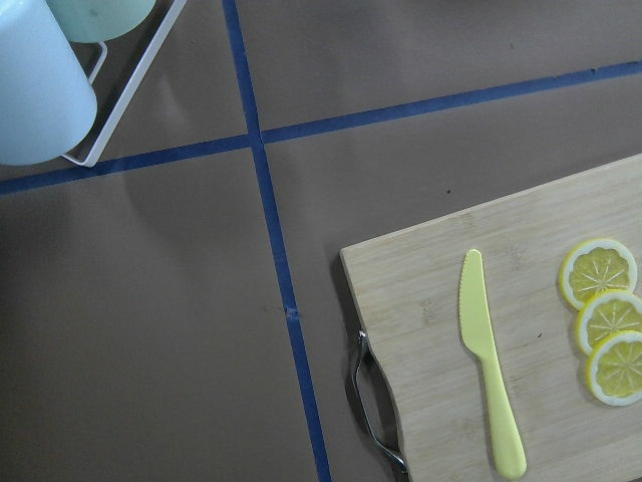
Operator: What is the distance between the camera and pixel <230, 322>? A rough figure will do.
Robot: 35 cm, roughly.
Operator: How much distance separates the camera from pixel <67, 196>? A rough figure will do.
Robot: I'd estimate 34 cm.
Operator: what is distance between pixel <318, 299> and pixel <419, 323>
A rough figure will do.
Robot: Roughly 8 cm.
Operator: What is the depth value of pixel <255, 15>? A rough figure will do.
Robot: I'd say 35 cm.
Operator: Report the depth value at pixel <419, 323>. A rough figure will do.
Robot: Looks like 34 cm.
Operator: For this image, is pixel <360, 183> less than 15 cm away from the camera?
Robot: No.
